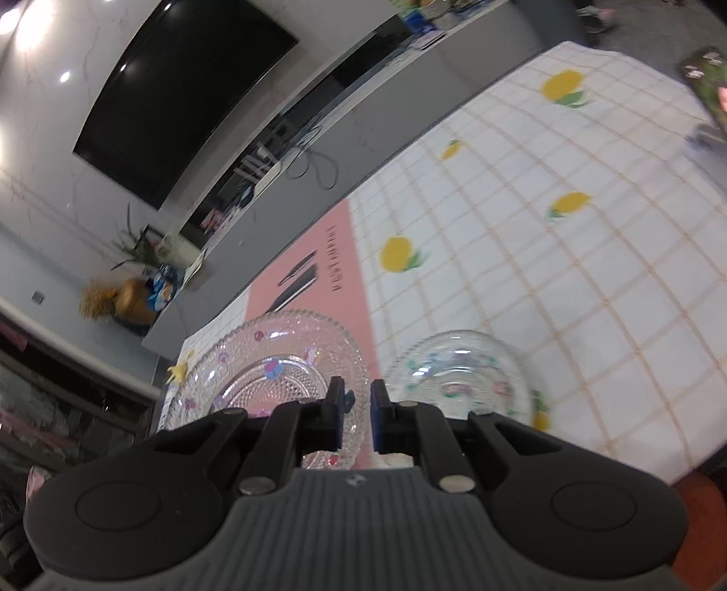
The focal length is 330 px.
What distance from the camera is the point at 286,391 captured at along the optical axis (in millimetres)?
163

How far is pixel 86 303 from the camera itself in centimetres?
183.7

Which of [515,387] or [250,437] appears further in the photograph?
[515,387]

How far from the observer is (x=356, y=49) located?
127.9 cm

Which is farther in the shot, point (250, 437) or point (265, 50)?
point (265, 50)

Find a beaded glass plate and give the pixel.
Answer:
[267, 364]

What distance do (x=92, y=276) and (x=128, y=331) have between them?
0.524 meters

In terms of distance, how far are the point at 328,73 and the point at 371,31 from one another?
0.303 metres

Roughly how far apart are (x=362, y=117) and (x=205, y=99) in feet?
2.439

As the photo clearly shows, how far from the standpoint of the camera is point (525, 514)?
0.046 m

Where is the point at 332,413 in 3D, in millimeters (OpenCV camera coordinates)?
(-7, 29, 90)

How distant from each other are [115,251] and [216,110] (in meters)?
1.211

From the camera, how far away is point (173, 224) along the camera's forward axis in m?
1.811

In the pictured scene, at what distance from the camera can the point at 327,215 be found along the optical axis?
0.614 m

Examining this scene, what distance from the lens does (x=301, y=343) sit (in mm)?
173

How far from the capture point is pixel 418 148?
508 millimetres

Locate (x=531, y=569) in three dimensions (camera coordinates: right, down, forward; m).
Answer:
(0.025, 0.038, 0.034)

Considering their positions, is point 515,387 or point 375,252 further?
point 375,252

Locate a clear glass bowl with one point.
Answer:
(459, 377)
